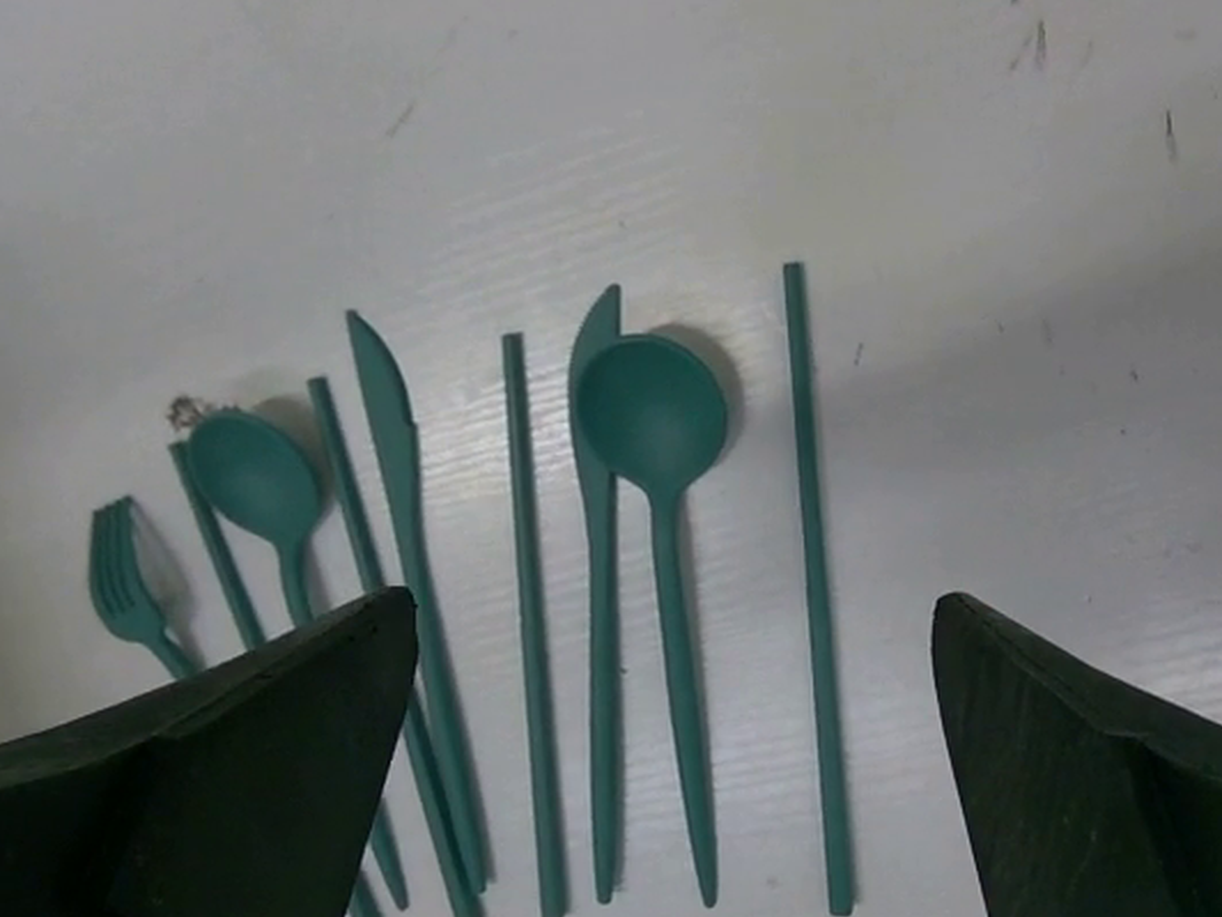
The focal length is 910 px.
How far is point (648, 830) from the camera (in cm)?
28.1
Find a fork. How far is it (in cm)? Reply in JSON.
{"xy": [125, 605], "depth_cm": 29.4}
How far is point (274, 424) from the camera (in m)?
0.280
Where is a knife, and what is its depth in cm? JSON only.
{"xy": [600, 329], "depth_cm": 25.0}
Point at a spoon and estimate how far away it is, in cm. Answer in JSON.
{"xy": [258, 479], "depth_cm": 27.3}
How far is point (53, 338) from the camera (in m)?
0.293
